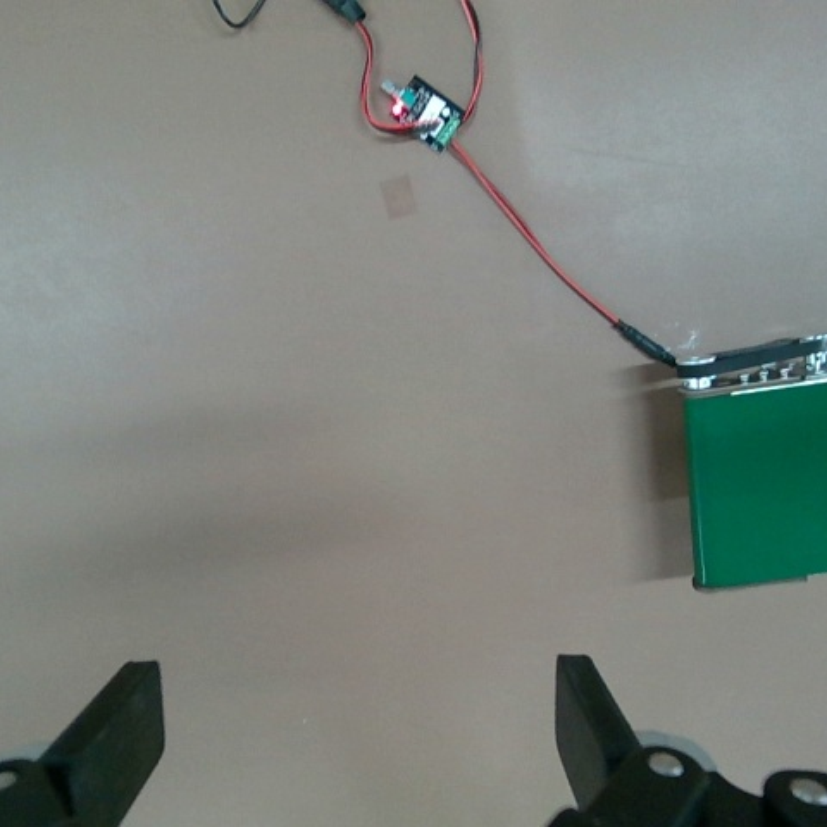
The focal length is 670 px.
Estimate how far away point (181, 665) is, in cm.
60.7
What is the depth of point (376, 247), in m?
0.53
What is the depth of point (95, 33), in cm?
50.1
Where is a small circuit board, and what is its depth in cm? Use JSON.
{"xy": [417, 104], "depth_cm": 49.7}
